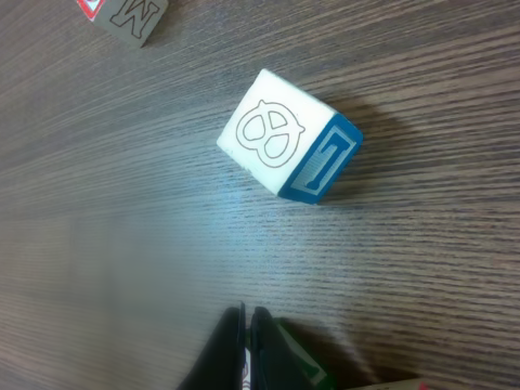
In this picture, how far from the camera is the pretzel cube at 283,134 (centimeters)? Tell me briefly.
10.3 cm, roughly.
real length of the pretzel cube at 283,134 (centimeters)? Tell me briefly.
Roughly 4.1 cm.
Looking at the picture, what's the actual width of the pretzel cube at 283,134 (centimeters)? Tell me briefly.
About 2.9 cm.
